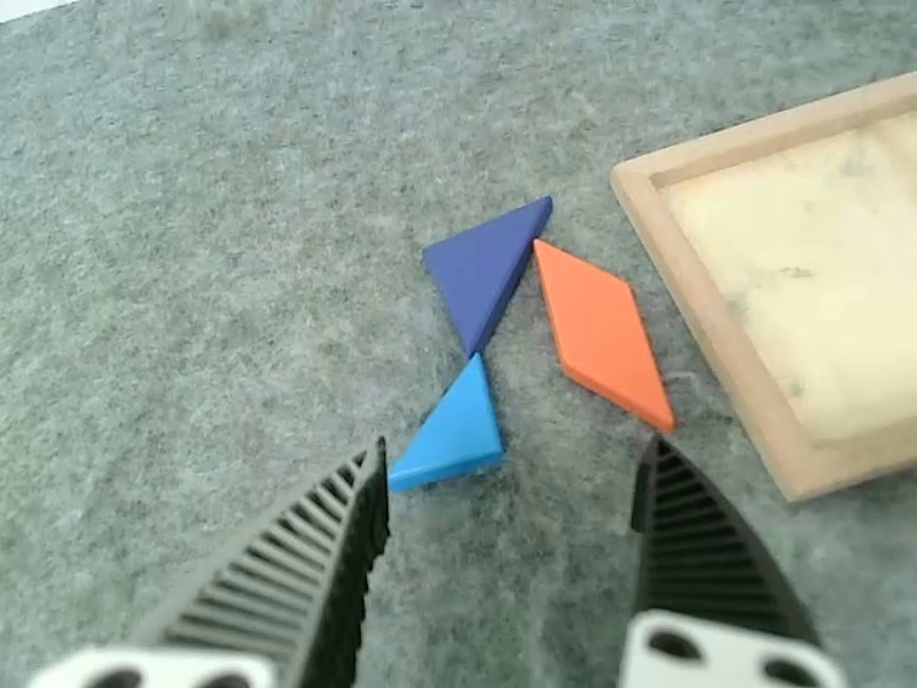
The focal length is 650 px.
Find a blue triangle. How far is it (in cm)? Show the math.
Position in the image: (452, 429)
Endpoints: (428, 417), (489, 464)
Span in pixels = √((489 − 428)² + (464 − 417)²) = 77 px
True span ≈ 2.2 cm
Distance = focal length × true span ÷ span in pixels = 650 × 2.2 ÷ 77 = 18.6 cm
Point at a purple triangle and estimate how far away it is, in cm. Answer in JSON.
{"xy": [487, 264], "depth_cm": 21.1}
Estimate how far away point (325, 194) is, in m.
0.25
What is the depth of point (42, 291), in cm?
24.8
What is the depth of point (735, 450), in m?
0.17
